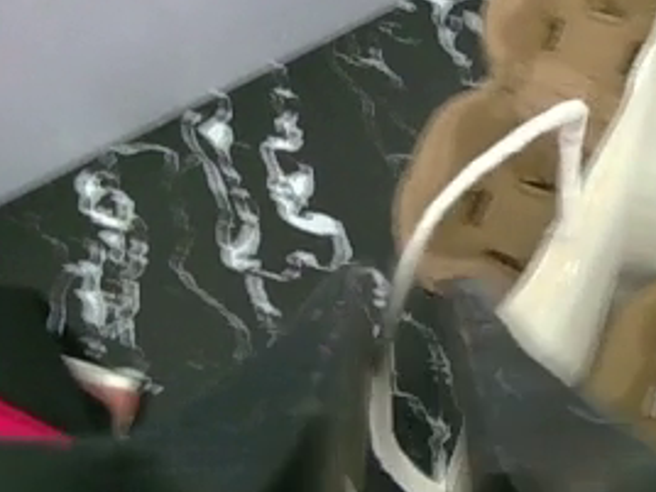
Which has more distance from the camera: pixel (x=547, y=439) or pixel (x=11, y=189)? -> pixel (x=11, y=189)
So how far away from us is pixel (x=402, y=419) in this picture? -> 49.0 centimetres
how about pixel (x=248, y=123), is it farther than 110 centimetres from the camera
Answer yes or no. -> no
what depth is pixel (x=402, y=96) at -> 54.5 centimetres
